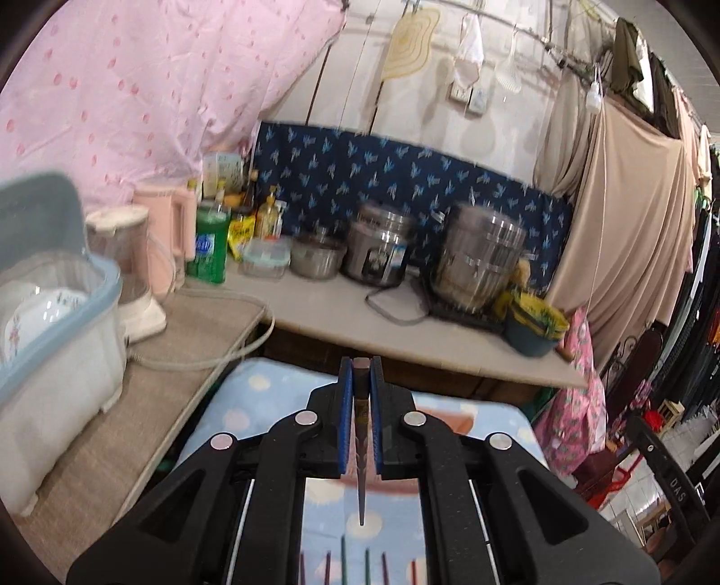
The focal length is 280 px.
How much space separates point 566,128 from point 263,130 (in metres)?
1.371

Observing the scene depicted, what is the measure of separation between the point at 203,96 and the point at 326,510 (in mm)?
1054

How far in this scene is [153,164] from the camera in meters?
0.510

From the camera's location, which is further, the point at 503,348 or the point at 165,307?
the point at 503,348

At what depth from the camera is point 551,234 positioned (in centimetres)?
98.8

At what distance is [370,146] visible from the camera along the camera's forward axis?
993 millimetres

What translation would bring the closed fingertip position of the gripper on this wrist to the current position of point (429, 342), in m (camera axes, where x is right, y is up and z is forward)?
(0.186, -0.101, 0.593)

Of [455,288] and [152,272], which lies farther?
[455,288]

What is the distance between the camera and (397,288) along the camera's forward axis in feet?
3.313

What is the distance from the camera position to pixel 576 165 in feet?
2.842

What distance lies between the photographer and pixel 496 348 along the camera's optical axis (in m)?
0.788

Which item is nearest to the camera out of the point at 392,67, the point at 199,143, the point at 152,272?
the point at 152,272

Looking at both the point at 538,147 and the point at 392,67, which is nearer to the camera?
the point at 392,67

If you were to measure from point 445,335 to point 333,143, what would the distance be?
33.05 inches

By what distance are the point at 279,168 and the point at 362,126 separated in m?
0.404

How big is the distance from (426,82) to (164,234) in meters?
1.173

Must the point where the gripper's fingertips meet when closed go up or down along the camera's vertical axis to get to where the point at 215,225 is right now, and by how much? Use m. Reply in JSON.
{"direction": "up", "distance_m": 0.199}

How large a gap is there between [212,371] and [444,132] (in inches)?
47.85

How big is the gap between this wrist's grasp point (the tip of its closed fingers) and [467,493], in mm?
90

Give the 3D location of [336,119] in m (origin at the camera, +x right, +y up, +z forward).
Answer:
(-0.108, 0.759, 1.045)

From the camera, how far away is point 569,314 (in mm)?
1025

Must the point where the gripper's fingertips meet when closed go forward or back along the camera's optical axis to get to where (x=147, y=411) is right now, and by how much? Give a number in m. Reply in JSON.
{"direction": "forward", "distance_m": 0.152}

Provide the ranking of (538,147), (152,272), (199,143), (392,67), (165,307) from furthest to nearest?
(538,147) → (392,67) → (199,143) → (165,307) → (152,272)

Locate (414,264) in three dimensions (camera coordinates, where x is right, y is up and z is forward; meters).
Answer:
(0.239, 0.121, 1.228)

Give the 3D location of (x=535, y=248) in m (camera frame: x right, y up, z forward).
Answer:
(0.759, 0.190, 1.025)

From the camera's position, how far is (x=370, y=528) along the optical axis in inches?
11.07

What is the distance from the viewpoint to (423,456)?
0.061 metres
